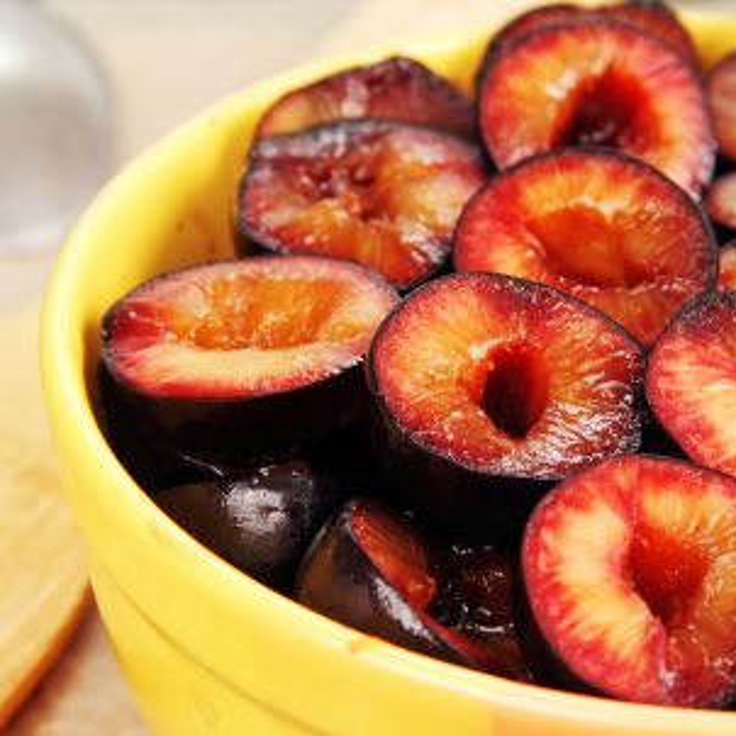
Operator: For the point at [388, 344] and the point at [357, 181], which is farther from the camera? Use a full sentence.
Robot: Of the two, the point at [388, 344] and the point at [357, 181], the farther is the point at [357, 181].
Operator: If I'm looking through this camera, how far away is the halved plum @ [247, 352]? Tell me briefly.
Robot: The halved plum @ [247, 352] sits 33.8 centimetres from the camera.
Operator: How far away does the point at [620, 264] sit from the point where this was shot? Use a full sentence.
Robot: Relative to the camera, the point at [620, 264] sits at a depth of 36.2 centimetres.
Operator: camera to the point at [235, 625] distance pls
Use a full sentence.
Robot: The range from the camera to the point at [235, 625] is 29.9 centimetres.
